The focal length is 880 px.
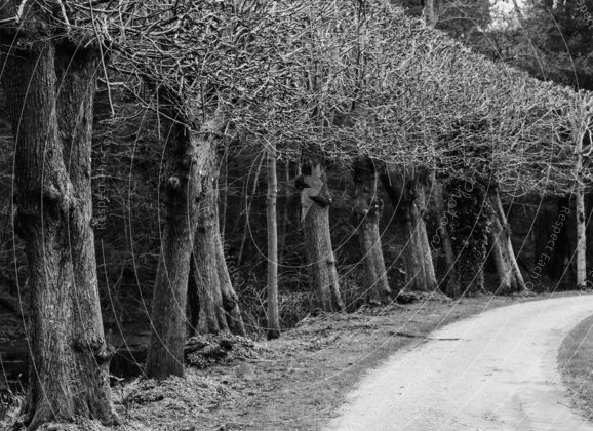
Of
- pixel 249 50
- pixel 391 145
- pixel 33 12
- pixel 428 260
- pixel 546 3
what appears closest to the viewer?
pixel 33 12

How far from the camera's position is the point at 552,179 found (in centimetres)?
4126

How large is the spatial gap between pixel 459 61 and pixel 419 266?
26.5 feet

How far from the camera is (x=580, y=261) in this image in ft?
132

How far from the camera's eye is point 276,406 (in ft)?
48.3

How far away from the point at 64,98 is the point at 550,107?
94.8ft

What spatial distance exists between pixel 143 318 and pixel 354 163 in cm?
1298

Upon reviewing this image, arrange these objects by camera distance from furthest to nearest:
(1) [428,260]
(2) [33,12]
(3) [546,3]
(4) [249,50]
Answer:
(3) [546,3], (1) [428,260], (4) [249,50], (2) [33,12]

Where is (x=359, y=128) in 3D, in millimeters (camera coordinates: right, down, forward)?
(1834, -2518, 25412)

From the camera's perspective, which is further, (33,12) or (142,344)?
(142,344)

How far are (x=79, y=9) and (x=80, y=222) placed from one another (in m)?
3.76

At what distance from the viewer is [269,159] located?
25090 millimetres

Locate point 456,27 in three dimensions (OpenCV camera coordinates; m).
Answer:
(7.93, -9.36, 43.44)

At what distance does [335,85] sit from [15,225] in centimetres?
1343

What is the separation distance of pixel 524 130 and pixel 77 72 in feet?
84.5

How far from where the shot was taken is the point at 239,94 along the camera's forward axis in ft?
51.0

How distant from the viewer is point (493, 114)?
3284 centimetres

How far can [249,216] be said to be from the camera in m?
43.1

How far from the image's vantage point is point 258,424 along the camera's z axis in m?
13.5

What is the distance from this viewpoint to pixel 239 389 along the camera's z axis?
54.2 feet

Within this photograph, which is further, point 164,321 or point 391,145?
point 391,145

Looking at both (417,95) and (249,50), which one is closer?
(249,50)

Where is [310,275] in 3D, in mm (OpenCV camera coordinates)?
(471, 2035, 29656)
